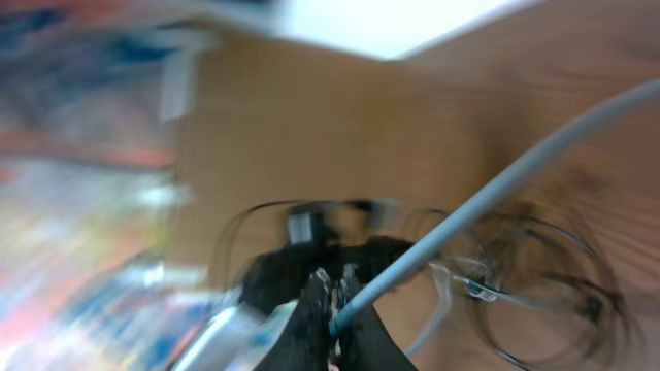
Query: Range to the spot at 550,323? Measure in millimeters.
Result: 401mm.
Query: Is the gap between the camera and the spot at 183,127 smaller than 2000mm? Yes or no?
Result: Yes.
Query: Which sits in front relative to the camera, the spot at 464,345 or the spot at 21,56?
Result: The spot at 464,345.
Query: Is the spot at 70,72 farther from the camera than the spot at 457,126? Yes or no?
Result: Yes.
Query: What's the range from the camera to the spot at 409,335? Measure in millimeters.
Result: 714mm.
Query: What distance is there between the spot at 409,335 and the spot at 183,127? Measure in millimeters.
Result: 816mm.
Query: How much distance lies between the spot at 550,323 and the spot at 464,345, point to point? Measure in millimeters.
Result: 178mm.
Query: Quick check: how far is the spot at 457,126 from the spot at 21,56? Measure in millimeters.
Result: 1149mm.
